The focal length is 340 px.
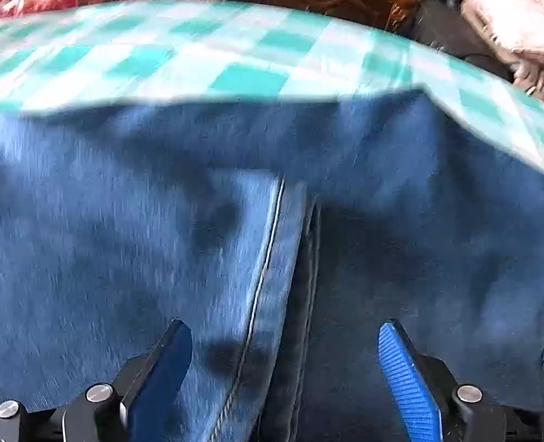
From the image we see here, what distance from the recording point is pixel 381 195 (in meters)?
0.17

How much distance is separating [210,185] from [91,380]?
0.11 meters

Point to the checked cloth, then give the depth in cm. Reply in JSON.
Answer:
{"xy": [177, 43], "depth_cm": 32.1}

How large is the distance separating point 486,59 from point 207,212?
65.3 centimetres

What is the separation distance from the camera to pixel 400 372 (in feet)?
0.29

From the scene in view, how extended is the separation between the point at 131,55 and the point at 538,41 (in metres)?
0.68

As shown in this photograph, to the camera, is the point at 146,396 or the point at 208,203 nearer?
the point at 146,396

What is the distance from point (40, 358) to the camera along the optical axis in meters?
0.11

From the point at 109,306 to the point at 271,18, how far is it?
0.41 metres

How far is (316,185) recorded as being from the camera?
17.3 cm

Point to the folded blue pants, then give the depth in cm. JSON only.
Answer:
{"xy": [341, 219], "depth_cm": 16.2}

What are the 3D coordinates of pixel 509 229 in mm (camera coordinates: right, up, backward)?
(147, -3, -172)

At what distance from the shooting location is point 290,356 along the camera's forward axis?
118mm

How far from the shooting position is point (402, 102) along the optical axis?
0.20m

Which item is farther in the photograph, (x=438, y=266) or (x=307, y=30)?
(x=307, y=30)

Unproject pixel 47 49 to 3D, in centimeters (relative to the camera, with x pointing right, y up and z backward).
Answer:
(-29.9, 23.1, -33.1)

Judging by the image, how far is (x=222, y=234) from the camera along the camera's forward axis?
0.500 ft

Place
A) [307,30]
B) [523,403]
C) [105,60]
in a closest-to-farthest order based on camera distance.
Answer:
1. [523,403]
2. [105,60]
3. [307,30]

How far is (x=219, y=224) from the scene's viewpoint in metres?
0.16
